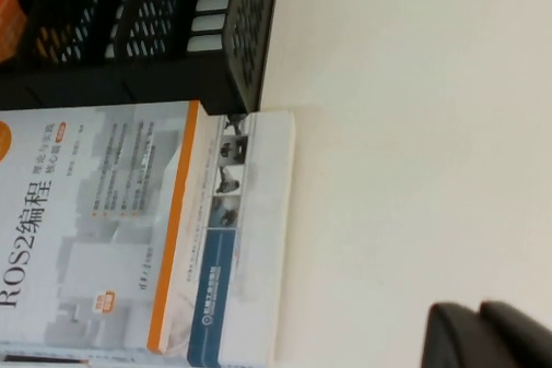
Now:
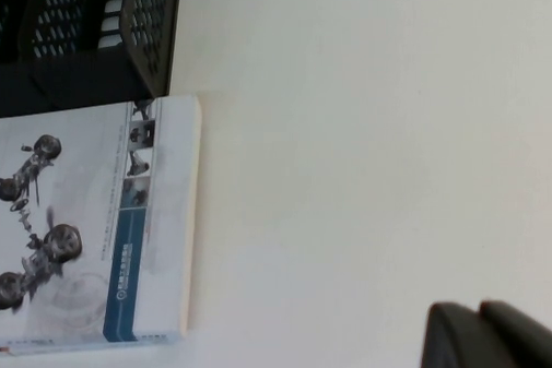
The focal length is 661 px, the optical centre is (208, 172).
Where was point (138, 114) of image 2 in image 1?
[230, 128]
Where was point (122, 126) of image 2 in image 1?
[213, 139]
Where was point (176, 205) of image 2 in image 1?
[268, 229]
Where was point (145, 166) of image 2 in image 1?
[236, 184]
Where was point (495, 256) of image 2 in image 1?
out of view
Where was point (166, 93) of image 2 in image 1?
[258, 103]
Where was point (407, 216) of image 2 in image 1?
[518, 264]
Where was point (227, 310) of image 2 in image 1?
[316, 346]
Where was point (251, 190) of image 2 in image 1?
[346, 217]
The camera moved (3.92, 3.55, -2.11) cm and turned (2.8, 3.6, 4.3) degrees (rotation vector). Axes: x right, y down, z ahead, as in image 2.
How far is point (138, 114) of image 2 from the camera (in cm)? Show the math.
Same point in image 1: (230, 128)
Lens distortion: small
With the camera's turn undone = (230, 128) rotated by (-2.8, -3.6, -4.3) degrees = (186, 160)
Shift in x = 186 - 138 = 48 px
Pixels from centre = 186 - 208 = -22 px
Depth = (focal length * move right - pixels from centre * move ahead) / shift = (661 * 3.92 - (-22) * (-2.11)) / 48 = (2591.12 - 46.42) / 48 = 2544.7 / 48 = 53.0 cm
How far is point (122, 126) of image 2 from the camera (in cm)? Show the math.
Same point in image 1: (213, 139)
Lens distortion: small
With the camera's turn undone = (213, 139) rotated by (-2.8, -3.6, -4.3) degrees = (170, 173)
Shift in x = 170 - 122 = 48 px
Pixels from centre = 170 - 208 = -38 px
Depth = (focal length * move right - pixels from centre * move ahead) / shift = (661 * 3.92 - (-38) * (-2.11)) / 48 = (2591.12 - 80.18) / 48 = 2510.94 / 48 = 52.3 cm
